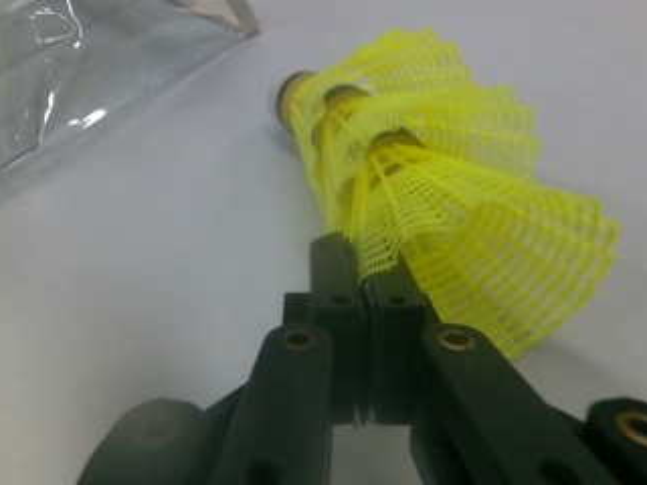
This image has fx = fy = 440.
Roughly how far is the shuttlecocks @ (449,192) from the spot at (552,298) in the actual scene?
About 0.043m.

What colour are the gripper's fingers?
Black

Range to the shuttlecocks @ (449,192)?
About 0.095m.

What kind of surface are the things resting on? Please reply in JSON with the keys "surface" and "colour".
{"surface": "plain, smooth flat surface", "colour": "pale greyish white"}

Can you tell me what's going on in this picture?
A dark gripper is at a nested stack of bright yellow shuttlecocks on a pale surface, with a piece of clear plastic packaging in the upper left corner.

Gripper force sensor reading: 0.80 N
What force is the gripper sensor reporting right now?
0.80 N

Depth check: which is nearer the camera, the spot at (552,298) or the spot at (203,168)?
The spot at (552,298).

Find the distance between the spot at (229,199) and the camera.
About 0.174m.

